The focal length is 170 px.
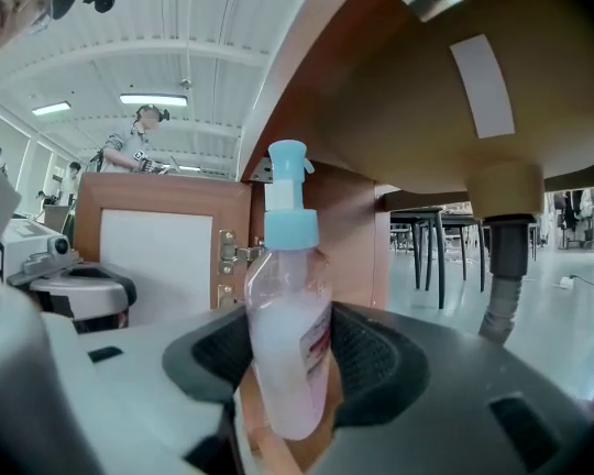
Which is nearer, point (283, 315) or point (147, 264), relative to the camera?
point (283, 315)

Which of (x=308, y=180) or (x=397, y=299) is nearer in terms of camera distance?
(x=308, y=180)

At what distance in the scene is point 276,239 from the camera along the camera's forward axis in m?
0.076

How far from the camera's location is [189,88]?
5.647 feet

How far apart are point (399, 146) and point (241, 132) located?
3803mm

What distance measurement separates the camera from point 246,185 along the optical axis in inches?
9.08

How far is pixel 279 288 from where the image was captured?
0.079 metres

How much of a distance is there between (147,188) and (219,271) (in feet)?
0.508

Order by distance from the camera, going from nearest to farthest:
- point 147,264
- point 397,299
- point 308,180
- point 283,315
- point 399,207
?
point 283,315, point 147,264, point 308,180, point 399,207, point 397,299

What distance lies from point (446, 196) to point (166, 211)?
48.7 cm

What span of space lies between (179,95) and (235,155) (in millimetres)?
2376

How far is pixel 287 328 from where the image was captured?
0.075 metres

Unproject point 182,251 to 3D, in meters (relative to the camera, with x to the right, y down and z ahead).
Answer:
(-0.160, 0.022, 0.205)

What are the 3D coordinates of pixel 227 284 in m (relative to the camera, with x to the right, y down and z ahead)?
(-0.100, 0.068, 0.225)

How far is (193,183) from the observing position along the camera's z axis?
0.655 ft

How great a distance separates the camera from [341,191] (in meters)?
0.344

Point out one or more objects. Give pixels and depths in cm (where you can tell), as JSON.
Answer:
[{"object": "pump bottle", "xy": [286, 319], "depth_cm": 7.6}, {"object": "grey drain pipe", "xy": [504, 274]}, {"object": "metal hinge", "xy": [232, 251], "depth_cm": 22.6}]

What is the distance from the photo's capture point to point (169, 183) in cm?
18.7
